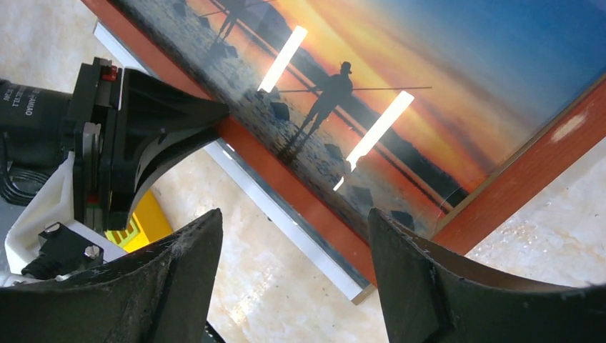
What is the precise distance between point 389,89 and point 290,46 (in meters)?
0.09

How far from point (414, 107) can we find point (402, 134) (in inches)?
0.80

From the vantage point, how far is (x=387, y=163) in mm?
230

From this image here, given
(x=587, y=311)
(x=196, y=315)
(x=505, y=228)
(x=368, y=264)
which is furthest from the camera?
(x=368, y=264)

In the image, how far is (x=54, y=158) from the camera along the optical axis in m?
0.17

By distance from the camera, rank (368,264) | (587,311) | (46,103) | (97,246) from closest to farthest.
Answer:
(587,311) → (97,246) → (46,103) → (368,264)

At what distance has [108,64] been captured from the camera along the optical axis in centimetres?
20.1

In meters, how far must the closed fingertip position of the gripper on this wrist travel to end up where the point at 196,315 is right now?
0.06

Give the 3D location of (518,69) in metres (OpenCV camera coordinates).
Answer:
(0.131, -0.063, 0.186)

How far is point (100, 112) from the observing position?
0.606 feet

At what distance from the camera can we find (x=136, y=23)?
0.31 meters

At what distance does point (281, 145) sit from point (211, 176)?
92 millimetres

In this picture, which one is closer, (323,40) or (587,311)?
(587,311)

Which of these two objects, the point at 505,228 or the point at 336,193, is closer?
the point at 505,228

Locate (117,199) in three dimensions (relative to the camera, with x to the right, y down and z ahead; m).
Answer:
(-0.113, 0.016, 0.186)

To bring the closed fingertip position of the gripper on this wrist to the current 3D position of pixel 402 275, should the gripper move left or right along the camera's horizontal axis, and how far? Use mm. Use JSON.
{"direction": "right", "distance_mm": 36}

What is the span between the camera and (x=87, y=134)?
5.85 inches

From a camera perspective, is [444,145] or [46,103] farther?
[444,145]

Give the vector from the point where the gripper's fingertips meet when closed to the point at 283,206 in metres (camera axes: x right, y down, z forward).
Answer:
(-0.014, 0.009, 0.131)

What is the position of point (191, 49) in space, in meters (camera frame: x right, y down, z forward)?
(-0.107, -0.118, 0.293)

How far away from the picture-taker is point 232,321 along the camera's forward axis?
0.33 meters

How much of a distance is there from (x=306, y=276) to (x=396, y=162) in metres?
0.13

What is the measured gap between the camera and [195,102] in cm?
23.8

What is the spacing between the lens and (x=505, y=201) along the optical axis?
0.625 feet

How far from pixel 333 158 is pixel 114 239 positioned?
0.27m

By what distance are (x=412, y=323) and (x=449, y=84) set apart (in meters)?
0.17

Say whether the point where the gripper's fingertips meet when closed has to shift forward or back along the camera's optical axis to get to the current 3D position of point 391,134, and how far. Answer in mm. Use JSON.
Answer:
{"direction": "forward", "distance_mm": 76}
